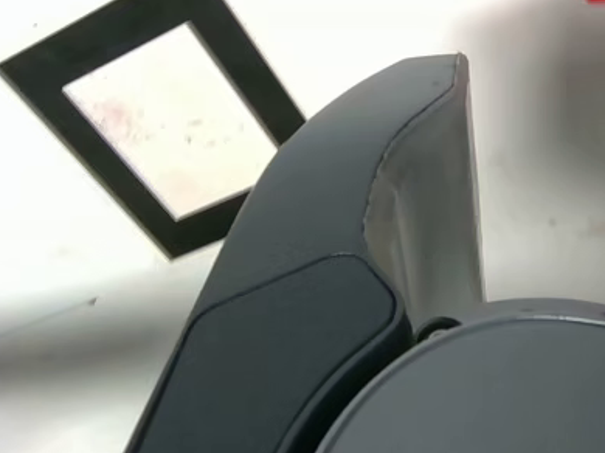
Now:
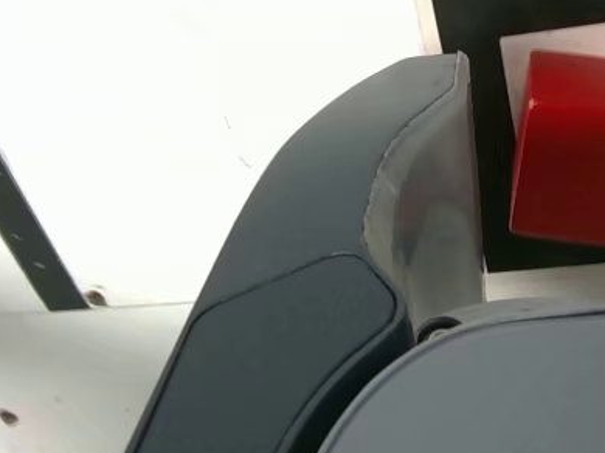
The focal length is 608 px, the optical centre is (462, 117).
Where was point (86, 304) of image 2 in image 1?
out of view
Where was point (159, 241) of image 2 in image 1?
out of view
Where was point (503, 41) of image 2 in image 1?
[65, 88]
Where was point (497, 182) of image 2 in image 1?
[130, 191]
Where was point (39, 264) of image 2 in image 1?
out of view
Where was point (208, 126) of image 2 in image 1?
out of view
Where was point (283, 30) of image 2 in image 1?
out of view
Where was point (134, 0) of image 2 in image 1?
out of view
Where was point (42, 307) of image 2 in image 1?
out of view
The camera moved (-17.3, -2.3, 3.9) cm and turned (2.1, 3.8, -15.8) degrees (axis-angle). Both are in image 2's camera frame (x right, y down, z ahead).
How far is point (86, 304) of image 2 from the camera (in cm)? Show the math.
Match in image 1: out of view, so can't triangulate
Depth by eye ≈ 24.9 cm
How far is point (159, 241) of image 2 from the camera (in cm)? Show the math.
Match in image 1: out of view, so can't triangulate
Depth by eye ≈ 23.0 cm
